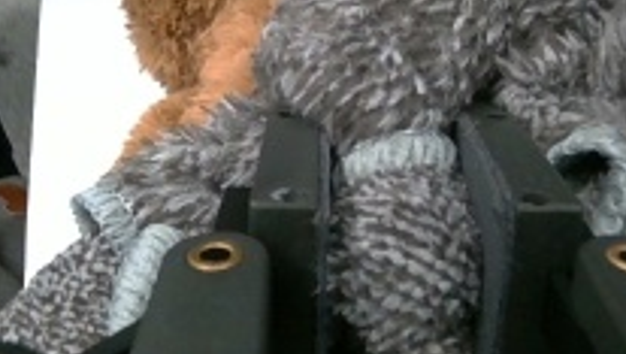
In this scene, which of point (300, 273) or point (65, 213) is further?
point (65, 213)

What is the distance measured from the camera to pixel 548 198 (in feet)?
0.246

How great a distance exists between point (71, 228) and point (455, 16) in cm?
21.5

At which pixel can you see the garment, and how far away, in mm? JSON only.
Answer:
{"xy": [406, 240], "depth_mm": 82}

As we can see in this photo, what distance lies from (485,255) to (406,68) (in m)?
0.029

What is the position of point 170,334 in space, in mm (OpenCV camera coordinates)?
(-13, 14, 60)

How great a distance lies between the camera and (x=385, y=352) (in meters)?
0.083

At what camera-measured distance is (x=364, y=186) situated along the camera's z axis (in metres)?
0.088

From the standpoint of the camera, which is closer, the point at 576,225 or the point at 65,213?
the point at 576,225

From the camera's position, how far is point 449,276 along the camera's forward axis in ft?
0.271

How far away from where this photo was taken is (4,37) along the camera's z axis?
138.4 centimetres

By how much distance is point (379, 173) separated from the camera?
0.293ft

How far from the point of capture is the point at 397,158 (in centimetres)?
9.0

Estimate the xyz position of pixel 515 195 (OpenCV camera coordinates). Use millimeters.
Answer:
(23, 2, 75)

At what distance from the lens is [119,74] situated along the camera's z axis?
307mm

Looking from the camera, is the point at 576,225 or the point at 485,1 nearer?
the point at 576,225
